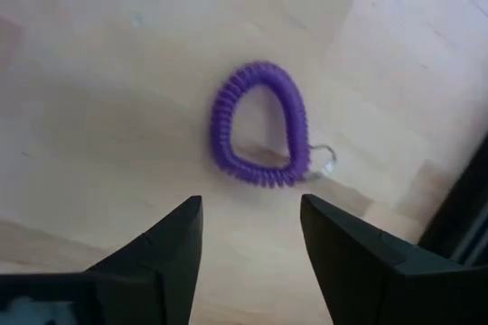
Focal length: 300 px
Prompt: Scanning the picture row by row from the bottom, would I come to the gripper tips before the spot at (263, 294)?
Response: no

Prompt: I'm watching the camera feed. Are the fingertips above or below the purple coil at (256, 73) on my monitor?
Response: below

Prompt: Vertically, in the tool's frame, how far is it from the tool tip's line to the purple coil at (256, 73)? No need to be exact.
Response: 5 cm up

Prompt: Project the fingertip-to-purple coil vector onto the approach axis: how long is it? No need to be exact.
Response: 4 cm

